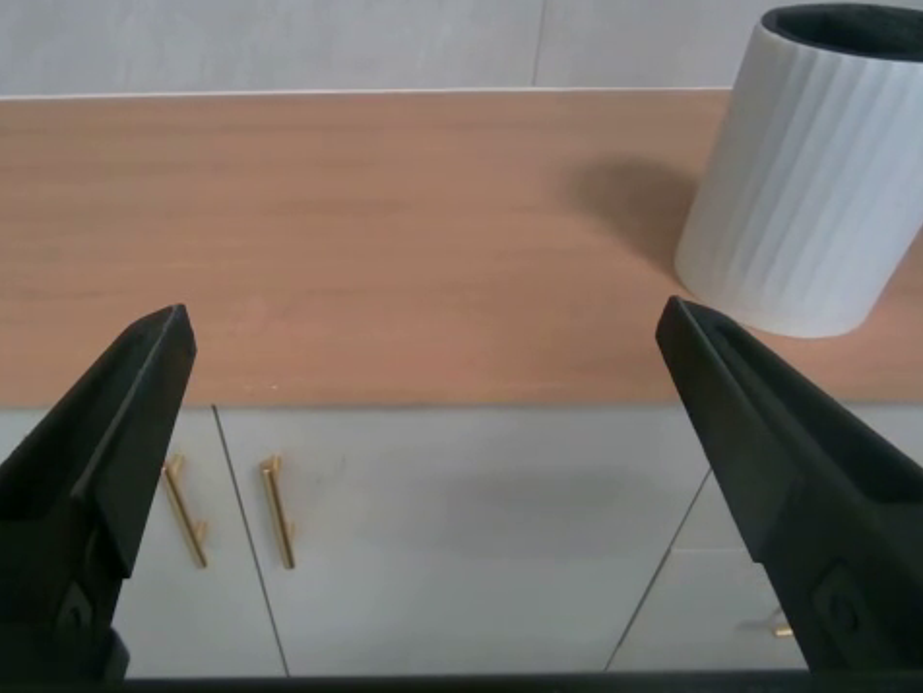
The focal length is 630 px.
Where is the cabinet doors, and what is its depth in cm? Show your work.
Position in the image: (441, 558)
Opposite edges: (254, 542), (671, 539)
Apparent span = sqrt((671 - 254)^2 + (542 - 539)^2) = 417 px
True span ≈ 38.5 cm
Distance from the camera = focal length * true span / apparent span = 630 * 38.5 / 417 = 58.2 cm
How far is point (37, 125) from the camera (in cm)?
80.0
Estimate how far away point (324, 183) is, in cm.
65.1
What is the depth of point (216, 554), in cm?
59.9
